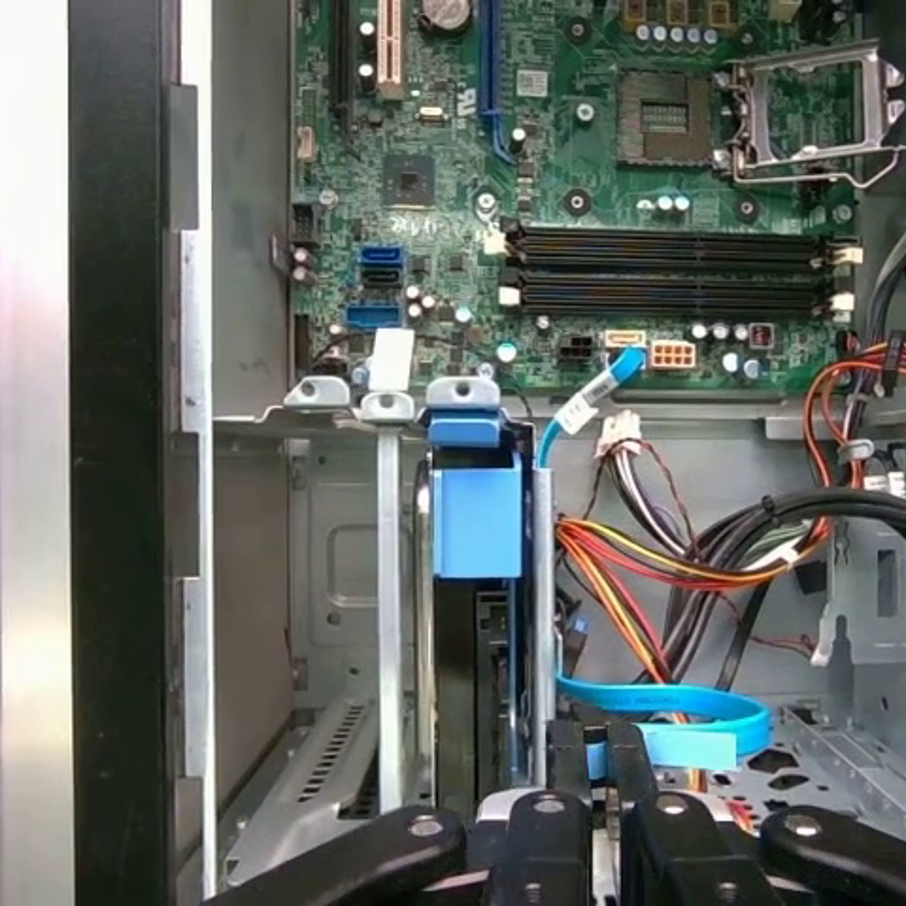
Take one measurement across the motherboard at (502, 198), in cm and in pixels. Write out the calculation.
Real size ≈ 24.1 cm
Endpoints: (293, 198), (852, 198)
Apparent size = 852 - 293 = 559 px
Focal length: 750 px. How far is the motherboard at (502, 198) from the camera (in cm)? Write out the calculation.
Distance from the camera = focal length * real size / apparent size = 750 * 24.1 / 559 = 32.3 cm
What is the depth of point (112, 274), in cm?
15.4
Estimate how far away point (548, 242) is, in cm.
31.3
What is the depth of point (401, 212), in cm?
31.3
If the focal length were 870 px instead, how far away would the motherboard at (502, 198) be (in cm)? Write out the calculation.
Distance from the camera = focal length * real size / apparent size = 870 * 24.1 / 559 = 37.5 cm
